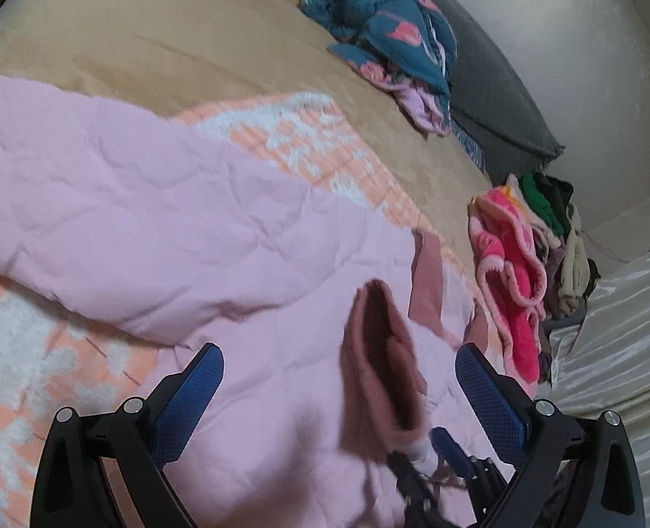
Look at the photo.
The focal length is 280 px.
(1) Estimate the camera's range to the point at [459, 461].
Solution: 178 millimetres
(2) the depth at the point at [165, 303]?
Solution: 136 millimetres
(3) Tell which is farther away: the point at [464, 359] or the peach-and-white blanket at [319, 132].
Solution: the peach-and-white blanket at [319, 132]
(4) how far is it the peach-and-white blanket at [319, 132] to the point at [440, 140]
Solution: 821 millimetres
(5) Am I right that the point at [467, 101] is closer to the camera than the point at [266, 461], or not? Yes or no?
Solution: no
